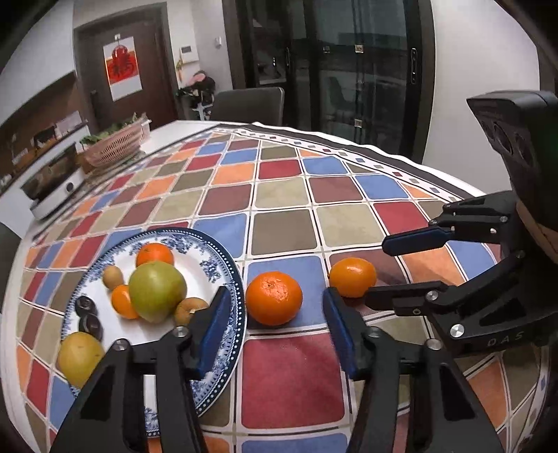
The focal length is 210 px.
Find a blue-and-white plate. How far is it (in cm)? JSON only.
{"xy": [223, 260], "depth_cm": 18.4}
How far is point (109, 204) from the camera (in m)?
0.327
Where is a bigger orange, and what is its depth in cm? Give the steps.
Location: (274, 298)
Edge pixels: (245, 299), (302, 299)
Span in pixels = 302 − 245 = 57 px
Actual span ≈ 3.9 cm
Depth = focal length × actual span ÷ span in pixels = 210 × 3.9 ÷ 57 = 14.4 cm
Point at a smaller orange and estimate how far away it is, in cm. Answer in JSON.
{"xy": [353, 277], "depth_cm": 14.7}
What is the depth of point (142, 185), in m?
0.360
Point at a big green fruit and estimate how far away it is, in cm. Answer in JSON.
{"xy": [157, 291], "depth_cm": 13.1}
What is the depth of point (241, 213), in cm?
25.5
